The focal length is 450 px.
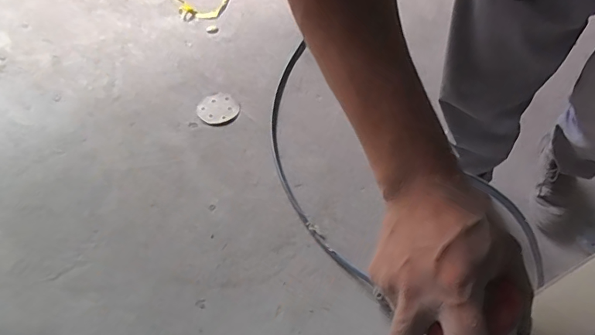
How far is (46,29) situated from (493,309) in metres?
1.655

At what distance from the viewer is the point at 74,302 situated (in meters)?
1.058

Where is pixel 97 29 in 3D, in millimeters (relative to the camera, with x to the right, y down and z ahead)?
(-605, -420, 1587)

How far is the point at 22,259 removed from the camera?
1123 mm

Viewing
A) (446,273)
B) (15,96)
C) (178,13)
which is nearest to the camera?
(446,273)

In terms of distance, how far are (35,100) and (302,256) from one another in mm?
880

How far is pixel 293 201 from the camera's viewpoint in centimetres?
114.1

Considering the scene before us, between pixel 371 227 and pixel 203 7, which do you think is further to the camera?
pixel 203 7

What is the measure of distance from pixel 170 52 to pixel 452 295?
139.6 cm

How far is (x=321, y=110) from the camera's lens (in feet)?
4.257

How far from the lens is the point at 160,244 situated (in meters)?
1.119

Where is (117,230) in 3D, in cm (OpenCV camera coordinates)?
(-41.8, 15.6, 115.7)

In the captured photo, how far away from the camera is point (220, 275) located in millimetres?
1055

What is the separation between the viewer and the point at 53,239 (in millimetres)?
1152

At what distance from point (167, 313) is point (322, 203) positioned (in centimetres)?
42.3

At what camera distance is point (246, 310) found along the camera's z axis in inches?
39.28

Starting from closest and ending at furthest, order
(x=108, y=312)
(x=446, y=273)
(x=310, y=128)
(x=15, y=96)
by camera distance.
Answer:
(x=446, y=273), (x=108, y=312), (x=310, y=128), (x=15, y=96)

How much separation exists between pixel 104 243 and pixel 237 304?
1.192 feet

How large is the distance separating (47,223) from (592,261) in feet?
3.851

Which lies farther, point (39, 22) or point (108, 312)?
point (39, 22)

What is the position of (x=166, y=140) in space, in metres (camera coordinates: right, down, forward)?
(-0.336, -0.065, 1.297)

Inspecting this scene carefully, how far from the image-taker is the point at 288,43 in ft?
4.715

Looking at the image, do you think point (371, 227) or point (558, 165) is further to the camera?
point (371, 227)
